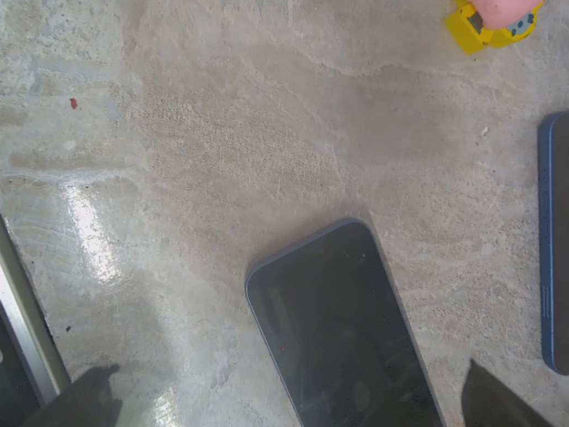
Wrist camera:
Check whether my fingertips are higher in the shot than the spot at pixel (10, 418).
yes
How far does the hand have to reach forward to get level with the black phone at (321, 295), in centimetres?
approx. 7.3 cm
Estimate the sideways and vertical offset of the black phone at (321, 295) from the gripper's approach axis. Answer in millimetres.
right by 14 mm, down by 48 mm
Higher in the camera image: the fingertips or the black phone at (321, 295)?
the black phone at (321, 295)
